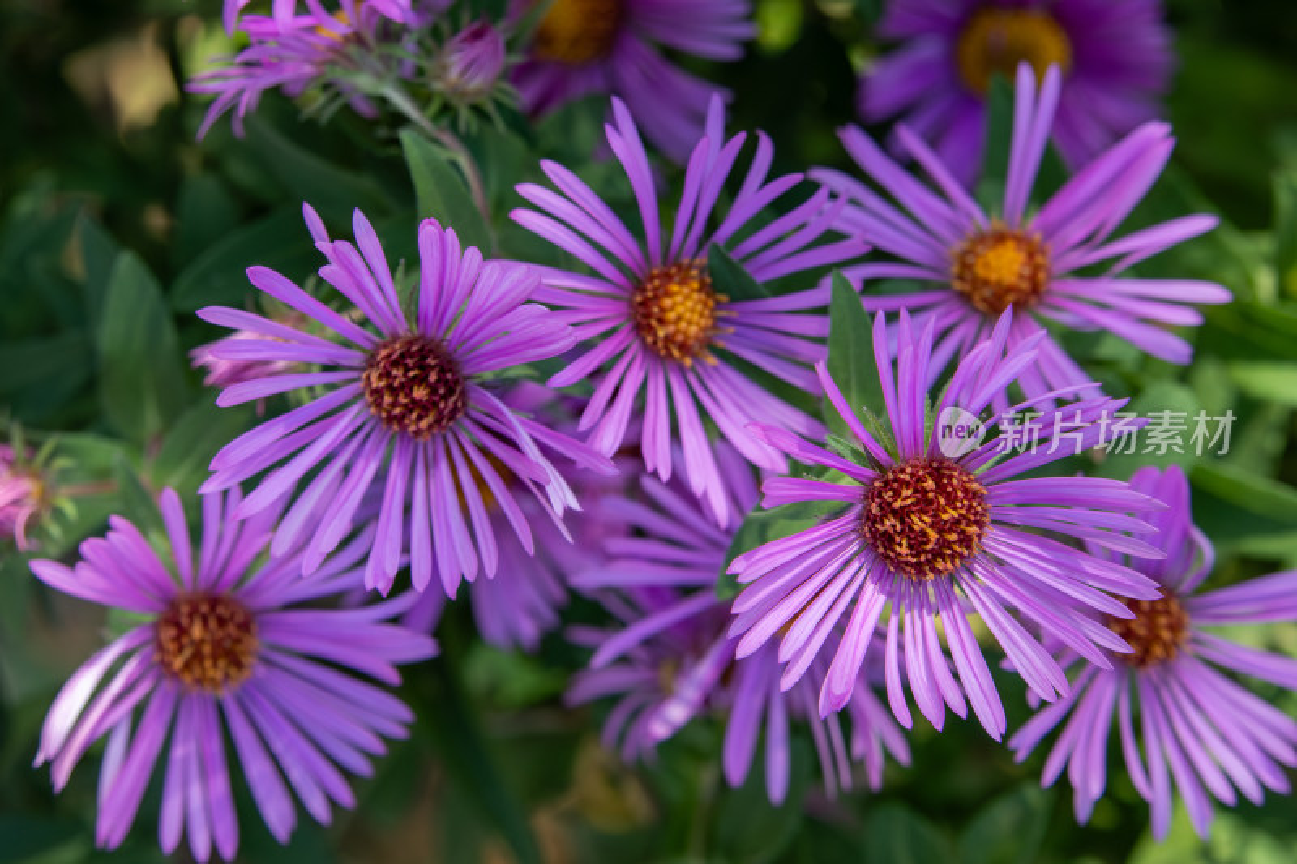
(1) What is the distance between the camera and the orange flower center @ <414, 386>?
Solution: 164 mm.
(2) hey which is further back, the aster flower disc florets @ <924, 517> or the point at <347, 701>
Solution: The point at <347, 701>.
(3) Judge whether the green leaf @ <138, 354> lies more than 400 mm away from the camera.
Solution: No.
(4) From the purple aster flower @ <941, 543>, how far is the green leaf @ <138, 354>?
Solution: 89 mm.
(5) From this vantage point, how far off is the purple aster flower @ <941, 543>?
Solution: 165 mm.
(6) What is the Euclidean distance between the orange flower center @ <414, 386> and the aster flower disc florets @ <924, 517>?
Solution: 50 mm.
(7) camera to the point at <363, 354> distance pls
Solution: 165 mm.
